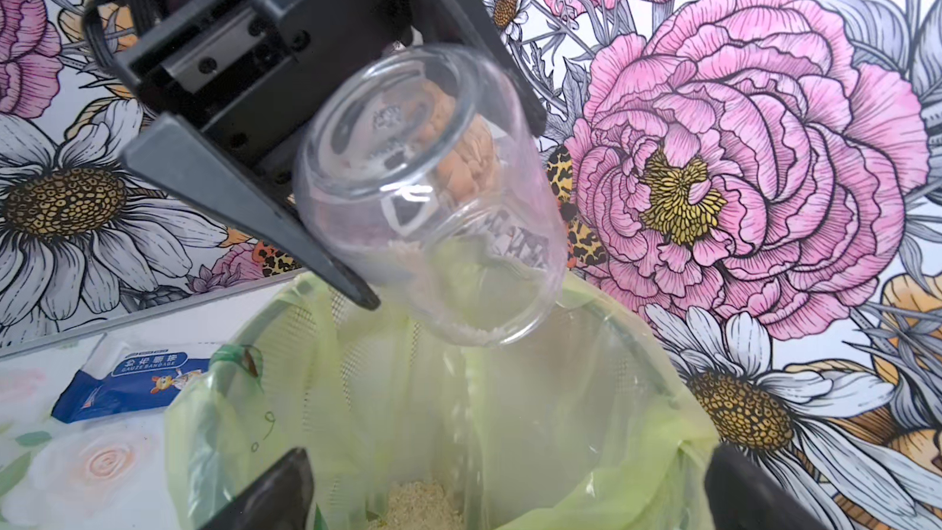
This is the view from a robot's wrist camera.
1. If I want the fingers aimed exactly at the moldy rice at 412,524, how do I shift them without going forward? No need to be exact.
Adjust 3 inches to the left and 11 inches down.
2. Tell me whether the jaws would still fall short of the moldy rice at 412,524 once pushed 3.4 inches along their axis. Answer yes or no.
yes
